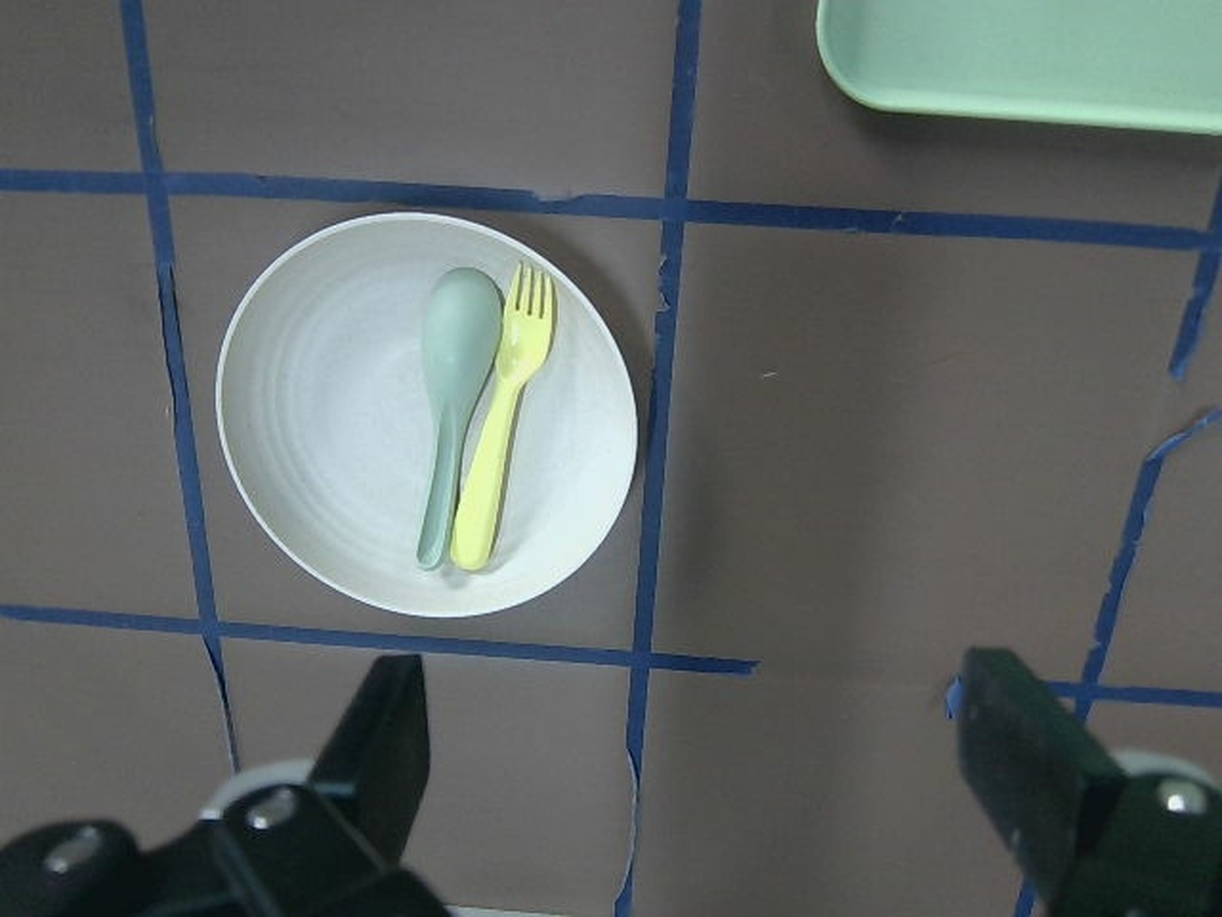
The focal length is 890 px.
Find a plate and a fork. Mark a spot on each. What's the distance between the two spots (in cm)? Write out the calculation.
Plate: at (325, 421), depth ≈ 44.2 cm
Fork: at (527, 323), depth ≈ 41.0 cm
Offset across the image ≈ 11.2 cm
Depth offset = 44.2 - 41.0 = 3.2 cm
Distance = √(offset across the image² + depth offset²) = √(11.2² + 3.2²) = 11.6 cm
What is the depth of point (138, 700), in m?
0.51
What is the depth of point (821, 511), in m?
0.45
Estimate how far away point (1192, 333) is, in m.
0.41
